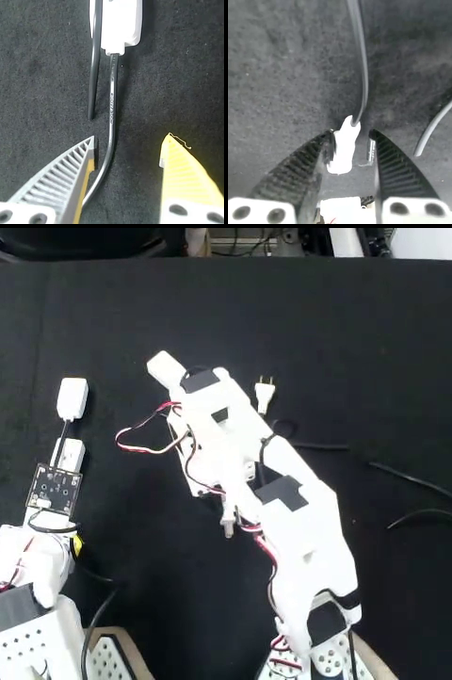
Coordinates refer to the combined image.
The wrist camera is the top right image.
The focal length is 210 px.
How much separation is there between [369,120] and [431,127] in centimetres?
3.6

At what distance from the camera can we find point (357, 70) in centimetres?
8.6

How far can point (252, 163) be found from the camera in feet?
0.531

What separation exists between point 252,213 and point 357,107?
0.203ft

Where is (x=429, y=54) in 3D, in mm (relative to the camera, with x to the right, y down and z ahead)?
(34, -22, 80)

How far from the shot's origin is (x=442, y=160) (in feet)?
0.530

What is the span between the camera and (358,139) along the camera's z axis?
0.438 feet

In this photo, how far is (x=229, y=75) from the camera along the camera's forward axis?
8.8 centimetres

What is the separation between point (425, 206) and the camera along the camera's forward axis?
7.6 centimetres

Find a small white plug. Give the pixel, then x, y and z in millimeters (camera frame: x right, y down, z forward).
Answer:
(342, 148), at (1, 21, 122)

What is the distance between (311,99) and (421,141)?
7.5cm

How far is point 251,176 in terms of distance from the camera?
184mm

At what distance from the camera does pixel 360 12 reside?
0.066 m

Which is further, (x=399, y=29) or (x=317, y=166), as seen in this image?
(x=317, y=166)

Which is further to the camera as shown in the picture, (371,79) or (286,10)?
(371,79)

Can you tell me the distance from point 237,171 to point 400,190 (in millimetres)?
140

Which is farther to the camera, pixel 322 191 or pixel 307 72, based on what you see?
pixel 322 191

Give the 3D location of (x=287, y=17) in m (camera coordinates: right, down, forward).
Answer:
(-0.017, -0.030, 0.068)
